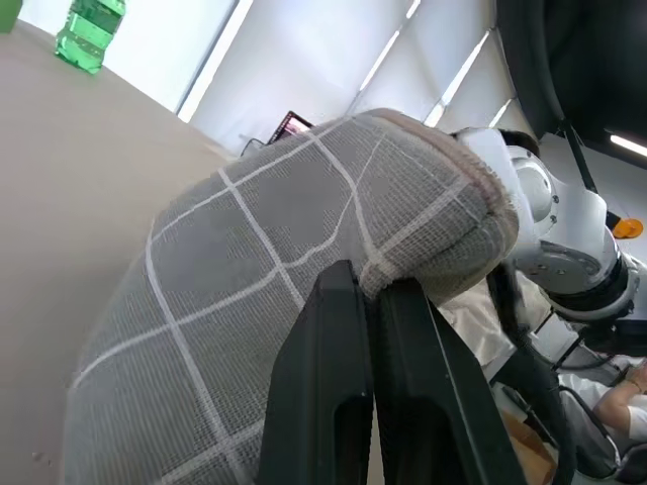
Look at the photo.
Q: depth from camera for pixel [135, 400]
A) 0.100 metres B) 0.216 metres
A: A)
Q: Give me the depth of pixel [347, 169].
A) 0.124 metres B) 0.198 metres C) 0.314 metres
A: A)
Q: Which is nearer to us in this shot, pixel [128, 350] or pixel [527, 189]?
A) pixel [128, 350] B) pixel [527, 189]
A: A)
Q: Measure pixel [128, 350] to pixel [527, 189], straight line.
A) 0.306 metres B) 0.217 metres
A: B)
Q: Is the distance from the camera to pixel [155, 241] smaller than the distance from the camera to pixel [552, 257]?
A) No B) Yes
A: B)
